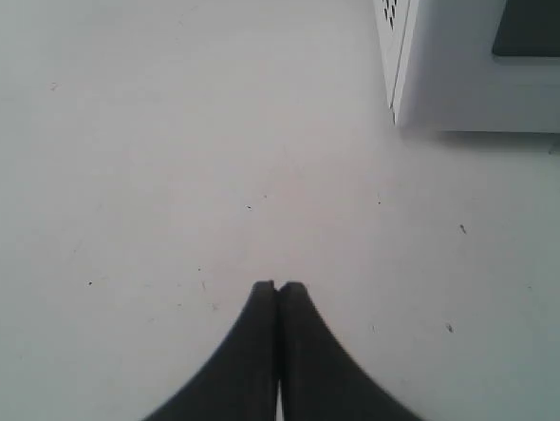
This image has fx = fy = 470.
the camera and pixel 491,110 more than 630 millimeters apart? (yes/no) No
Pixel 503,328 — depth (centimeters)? Approximately 23.6 centimeters
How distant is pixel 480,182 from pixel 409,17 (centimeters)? Approximately 11.7 centimeters
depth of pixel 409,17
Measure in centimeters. Approximately 28.2 centimeters
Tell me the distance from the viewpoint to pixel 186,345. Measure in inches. Approximately 9.2 inches
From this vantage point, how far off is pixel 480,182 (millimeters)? Approximately 314 millimeters
